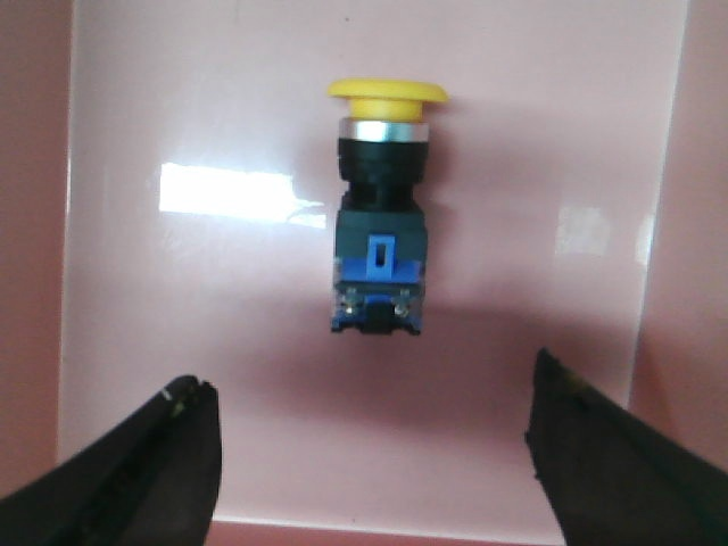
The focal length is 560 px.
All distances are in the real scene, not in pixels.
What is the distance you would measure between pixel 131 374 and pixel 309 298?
0.07 m

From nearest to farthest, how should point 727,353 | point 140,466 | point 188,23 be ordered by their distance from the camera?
point 140,466, point 727,353, point 188,23

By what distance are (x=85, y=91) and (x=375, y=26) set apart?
0.10 metres

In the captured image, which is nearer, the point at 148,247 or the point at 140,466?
the point at 140,466

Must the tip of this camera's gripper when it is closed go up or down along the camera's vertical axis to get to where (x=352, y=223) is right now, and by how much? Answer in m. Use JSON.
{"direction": "up", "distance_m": 0.043}

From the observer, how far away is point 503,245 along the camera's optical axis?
0.689 feet

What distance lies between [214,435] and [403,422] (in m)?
0.12

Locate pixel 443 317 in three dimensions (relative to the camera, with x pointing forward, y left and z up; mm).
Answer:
(213, -31, -22)

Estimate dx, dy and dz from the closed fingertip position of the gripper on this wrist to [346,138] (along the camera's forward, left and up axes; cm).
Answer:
(5.2, 0.7, 6.9)

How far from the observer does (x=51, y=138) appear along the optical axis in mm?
197

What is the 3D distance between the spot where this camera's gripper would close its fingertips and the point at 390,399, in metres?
0.10

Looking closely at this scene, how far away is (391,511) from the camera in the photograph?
221mm

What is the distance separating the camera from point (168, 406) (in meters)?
0.10

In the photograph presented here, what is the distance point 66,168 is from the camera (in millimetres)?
204

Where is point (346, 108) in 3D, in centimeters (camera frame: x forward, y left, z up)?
(20.3, 0.5, 5.5)

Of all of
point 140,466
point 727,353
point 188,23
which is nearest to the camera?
point 140,466

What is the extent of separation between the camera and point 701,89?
18.9 centimetres

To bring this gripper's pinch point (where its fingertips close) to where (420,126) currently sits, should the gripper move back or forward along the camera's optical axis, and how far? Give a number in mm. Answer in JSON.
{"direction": "forward", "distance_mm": 54}

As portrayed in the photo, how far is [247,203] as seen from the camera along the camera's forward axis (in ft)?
0.68

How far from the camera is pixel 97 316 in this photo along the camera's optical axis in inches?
8.23

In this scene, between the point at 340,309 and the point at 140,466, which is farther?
the point at 340,309

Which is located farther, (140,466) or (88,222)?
(88,222)

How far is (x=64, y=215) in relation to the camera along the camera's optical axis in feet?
0.67

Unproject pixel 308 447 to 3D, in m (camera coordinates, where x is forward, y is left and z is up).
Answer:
(0.217, 0.020, -0.072)

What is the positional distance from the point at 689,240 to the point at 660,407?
6.0cm

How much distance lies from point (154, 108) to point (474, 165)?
11.8cm

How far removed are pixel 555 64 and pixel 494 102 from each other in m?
0.03
